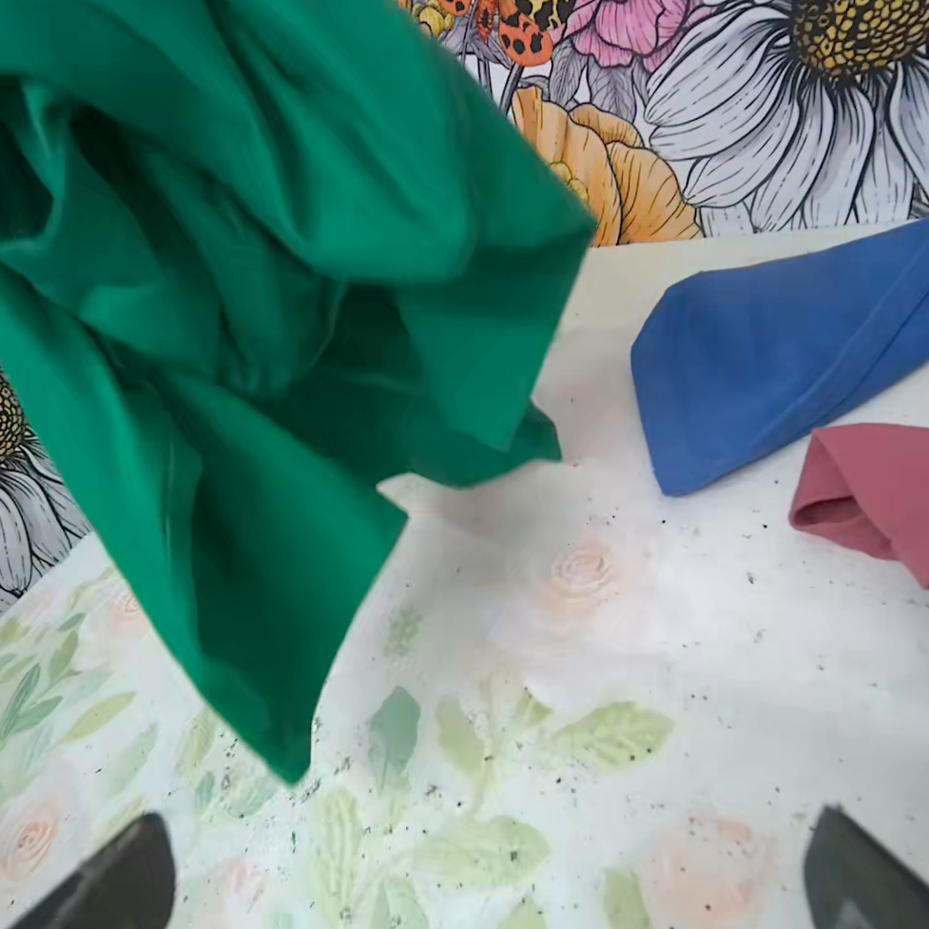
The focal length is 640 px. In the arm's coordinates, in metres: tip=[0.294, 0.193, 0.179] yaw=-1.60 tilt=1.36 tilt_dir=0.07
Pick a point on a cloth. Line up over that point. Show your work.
Cloth: at (261, 241)
Going straight down, the gripper lands: below the picture
Gap right in the picture ≈ -0.066 m
Gap up in the picture ≈ 0.184 m
Picture right, in the arm's axes = (cos(yaw), sin(yaw)) = (cos(-1.60), sin(-1.60)) = (-0.029, -1.000)
Picture up, in the arm's axes = (-sin(yaw), cos(yaw)) = (1.000, -0.029)
Move = gap right × picture right + gap up × picture up = -0.066 × (-0.029, -1.000) + 0.184 × (1.000, -0.029) = (0.186, 0.061) m
Target = tip + move = (0.294, 0.193) + (0.186, 0.061) = (0.480, 0.254) m
Length of the move = √(0.186² + 0.061²) = 0.196 m
Lined up before the move (within 0.02 m)? 0.196 ≥ 0.02, so no
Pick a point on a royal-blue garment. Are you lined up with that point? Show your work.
Royal-blue garment: at (767, 348)
Going straight down, the gripper lands: below the picture
Gap right in the picture ≈ 0.118 m
Gap up in the picture ≈ 0.297 m
Picture right, in the arm's axes = (cos(yaw), sin(yaw)) = (cos(-1.60), sin(-1.60)) = (-0.029, -1.000)
Picture up, in the arm's axes = (-sin(yaw), cos(yaw)) = (1.000, -0.029)
Move = gap right × picture right + gap up × picture up = 0.118 × (-0.029, -1.000) + 0.297 × (1.000, -0.029) = (0.294, -0.127) m
Target = tip + move = (0.294, 0.193) + (0.294, -0.127) = (0.588, 0.066) m
Length of the move = √(0.294² + (-0.127)²) = 0.320 m
Lined up (within 0.02 m)? 0.320 ≥ 0.02, so no
